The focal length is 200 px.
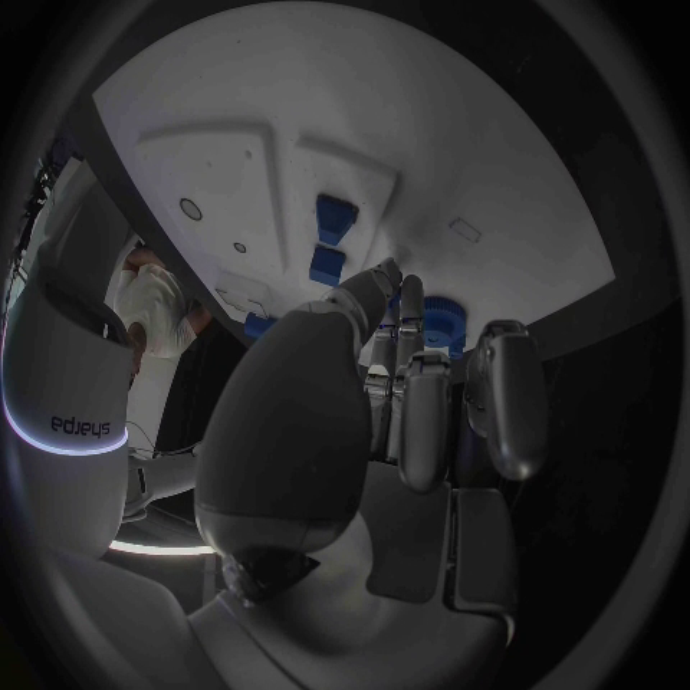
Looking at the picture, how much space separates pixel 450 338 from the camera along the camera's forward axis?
6.38 inches

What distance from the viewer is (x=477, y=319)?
158 mm

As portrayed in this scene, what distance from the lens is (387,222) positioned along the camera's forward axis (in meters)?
0.108

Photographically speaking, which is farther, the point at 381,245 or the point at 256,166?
the point at 381,245

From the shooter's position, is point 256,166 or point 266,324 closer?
point 256,166

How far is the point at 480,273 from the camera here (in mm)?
115

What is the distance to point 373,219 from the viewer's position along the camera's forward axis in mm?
99

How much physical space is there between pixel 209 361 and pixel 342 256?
1568 mm

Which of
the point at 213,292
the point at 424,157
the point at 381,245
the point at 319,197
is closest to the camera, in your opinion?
the point at 424,157

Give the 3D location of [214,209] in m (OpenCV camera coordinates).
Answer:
(-0.096, -0.079, 0.108)

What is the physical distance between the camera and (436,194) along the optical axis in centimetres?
8.3

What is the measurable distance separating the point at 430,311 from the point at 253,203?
14.5 cm

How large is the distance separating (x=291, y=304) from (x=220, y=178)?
0.507 ft

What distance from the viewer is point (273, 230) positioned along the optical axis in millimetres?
121

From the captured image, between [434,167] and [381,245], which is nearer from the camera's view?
[434,167]

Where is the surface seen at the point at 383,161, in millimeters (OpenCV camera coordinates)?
(17, -71, 77)

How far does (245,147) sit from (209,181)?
0.040 metres

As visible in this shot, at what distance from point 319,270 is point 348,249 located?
2.3cm

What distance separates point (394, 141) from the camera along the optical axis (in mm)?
67

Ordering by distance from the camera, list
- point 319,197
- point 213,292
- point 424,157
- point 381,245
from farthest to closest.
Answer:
1. point 213,292
2. point 381,245
3. point 319,197
4. point 424,157

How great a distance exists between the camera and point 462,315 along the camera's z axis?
5.89 inches

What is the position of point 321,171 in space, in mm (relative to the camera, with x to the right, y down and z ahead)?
(-13, -68, 80)
